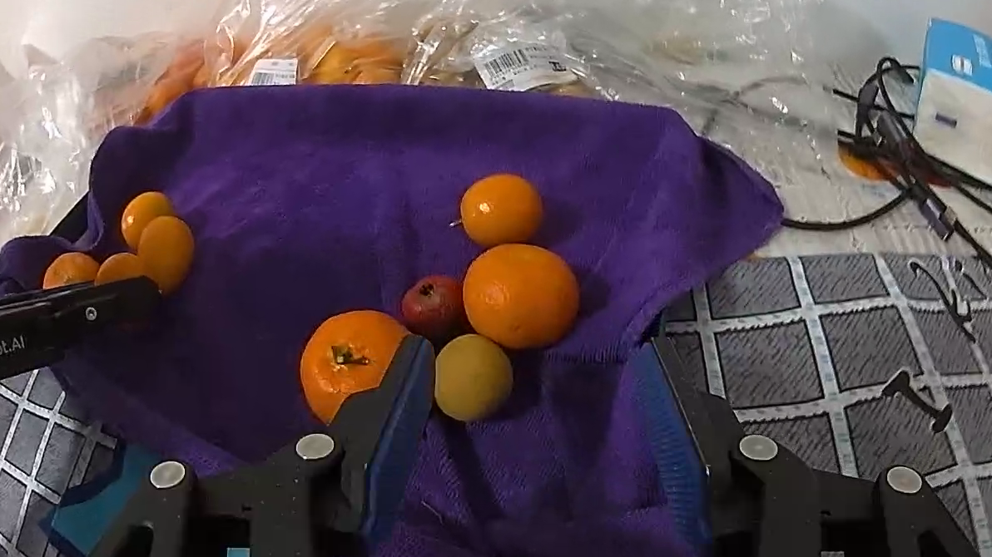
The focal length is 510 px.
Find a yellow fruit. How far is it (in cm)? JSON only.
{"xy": [474, 377], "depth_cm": 15.0}
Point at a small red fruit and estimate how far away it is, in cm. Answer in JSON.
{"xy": [433, 303], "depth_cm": 17.4}
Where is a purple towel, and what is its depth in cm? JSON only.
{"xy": [377, 169], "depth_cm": 26.2}
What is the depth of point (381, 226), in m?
0.229
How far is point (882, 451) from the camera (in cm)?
13.1
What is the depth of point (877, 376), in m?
0.151
